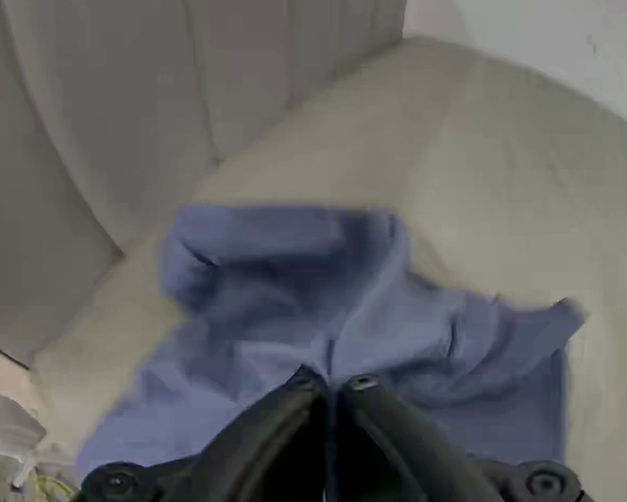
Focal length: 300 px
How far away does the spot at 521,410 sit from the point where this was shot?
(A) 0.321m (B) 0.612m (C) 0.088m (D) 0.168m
D
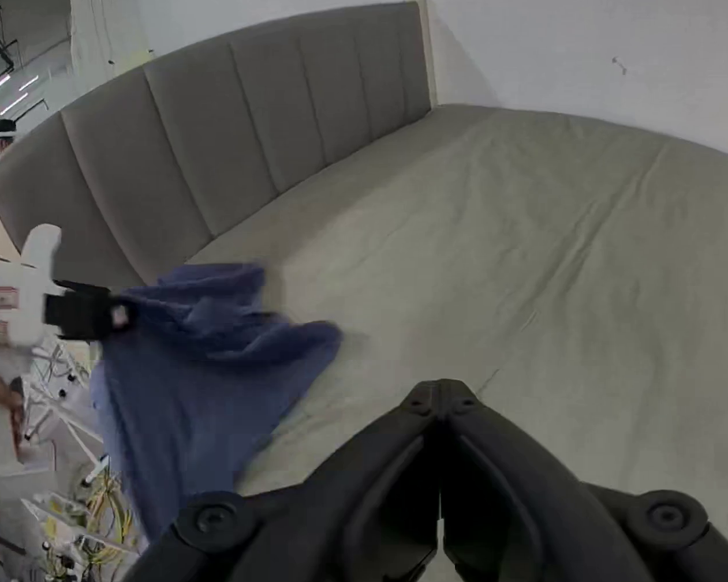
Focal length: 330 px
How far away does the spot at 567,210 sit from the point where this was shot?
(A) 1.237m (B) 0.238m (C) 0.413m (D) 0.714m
C
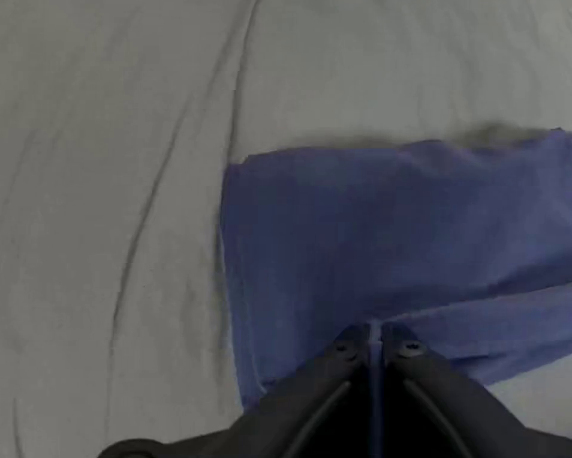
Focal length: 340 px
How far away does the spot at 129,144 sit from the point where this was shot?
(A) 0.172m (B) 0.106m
A
